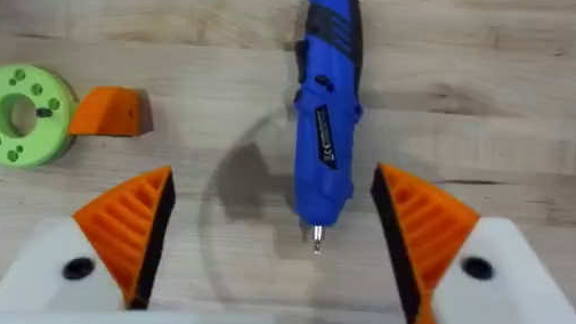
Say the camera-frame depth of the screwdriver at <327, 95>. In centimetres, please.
It's 32.6 centimetres away.

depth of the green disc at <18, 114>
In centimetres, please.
Depth: 35.9 centimetres.

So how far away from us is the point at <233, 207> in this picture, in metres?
0.370 metres or so.

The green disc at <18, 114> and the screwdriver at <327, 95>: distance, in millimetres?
That's roughly 273 millimetres.

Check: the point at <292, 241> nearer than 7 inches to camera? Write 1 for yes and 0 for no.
0

